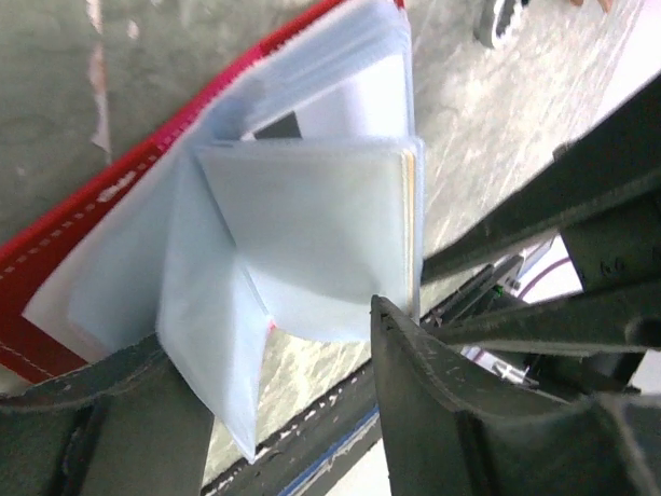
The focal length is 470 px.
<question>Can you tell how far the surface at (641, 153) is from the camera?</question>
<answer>Roughly 11.3 cm</answer>
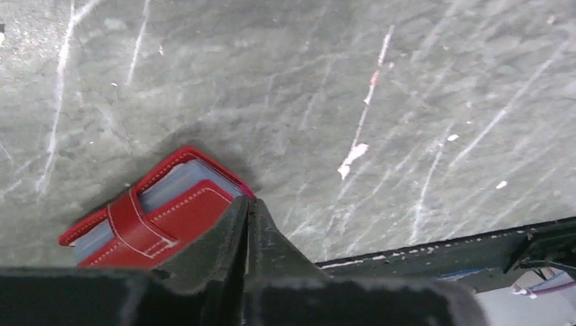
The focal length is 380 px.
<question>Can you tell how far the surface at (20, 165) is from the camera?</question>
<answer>Roughly 19.5 cm</answer>
